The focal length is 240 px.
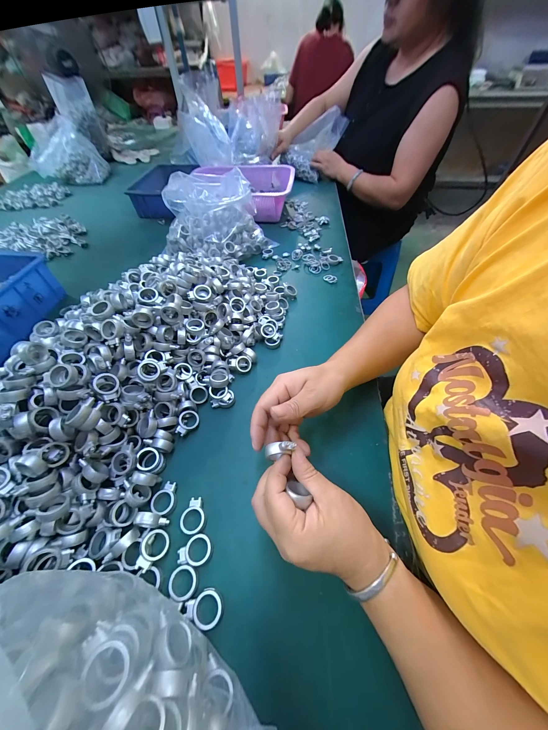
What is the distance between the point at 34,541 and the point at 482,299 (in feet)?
1.432

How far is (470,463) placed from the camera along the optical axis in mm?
176

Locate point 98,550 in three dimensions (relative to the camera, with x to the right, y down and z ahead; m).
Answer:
(-0.178, 0.189, 0.249)

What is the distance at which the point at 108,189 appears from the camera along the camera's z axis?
34.97 inches

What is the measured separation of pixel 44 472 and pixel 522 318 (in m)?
0.421

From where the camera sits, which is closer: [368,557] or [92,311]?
[368,557]

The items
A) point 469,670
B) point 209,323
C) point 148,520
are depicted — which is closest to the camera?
point 469,670

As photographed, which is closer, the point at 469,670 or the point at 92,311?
the point at 469,670

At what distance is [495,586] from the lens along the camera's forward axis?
0.451ft

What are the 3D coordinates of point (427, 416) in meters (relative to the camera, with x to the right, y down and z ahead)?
(0.132, 0.045, 0.210)

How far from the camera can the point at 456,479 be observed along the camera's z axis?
18.2 centimetres

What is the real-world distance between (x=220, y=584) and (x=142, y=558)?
7.9 centimetres

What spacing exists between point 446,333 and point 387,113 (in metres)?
0.767

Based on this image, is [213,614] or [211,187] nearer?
[213,614]

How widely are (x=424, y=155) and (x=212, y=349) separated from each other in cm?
79.3

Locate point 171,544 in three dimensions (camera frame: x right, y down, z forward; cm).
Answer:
(-10.6, 18.6, 25.3)

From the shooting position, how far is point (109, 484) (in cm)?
28.1

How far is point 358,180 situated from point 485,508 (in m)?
0.890

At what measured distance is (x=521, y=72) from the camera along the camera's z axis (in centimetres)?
140.5

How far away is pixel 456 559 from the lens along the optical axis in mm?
163

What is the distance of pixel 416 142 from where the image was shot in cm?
64.1

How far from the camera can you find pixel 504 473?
154 mm

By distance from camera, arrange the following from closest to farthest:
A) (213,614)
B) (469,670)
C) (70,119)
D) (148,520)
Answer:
(469,670) → (213,614) → (148,520) → (70,119)
